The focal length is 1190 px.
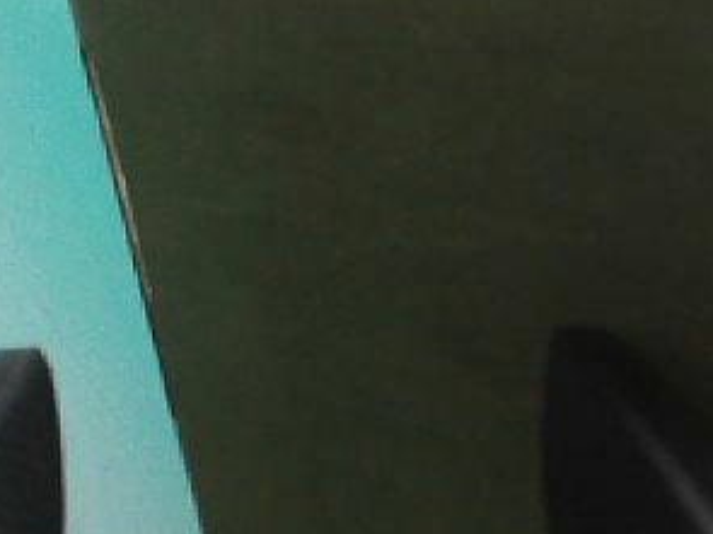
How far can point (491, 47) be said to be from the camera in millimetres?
109

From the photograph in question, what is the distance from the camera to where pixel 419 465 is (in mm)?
143

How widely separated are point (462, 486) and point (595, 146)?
4.9cm

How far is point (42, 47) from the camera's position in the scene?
2.541 feet

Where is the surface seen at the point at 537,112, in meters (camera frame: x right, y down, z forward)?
(0.017, -0.014, 0.110)

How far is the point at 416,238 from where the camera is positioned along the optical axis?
12.6 cm

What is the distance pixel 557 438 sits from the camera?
116mm

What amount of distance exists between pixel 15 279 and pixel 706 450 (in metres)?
0.549

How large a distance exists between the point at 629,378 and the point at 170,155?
0.195 feet

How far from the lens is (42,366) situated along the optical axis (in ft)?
0.368

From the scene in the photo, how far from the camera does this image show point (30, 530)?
0.354 feet

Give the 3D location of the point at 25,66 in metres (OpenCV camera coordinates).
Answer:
(-0.211, -0.127, 0.743)

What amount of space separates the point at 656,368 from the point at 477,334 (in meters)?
0.019

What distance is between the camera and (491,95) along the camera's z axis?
11.2 cm

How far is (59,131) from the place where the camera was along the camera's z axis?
0.727 metres

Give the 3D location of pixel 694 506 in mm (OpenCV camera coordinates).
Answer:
(23, 16, 88)
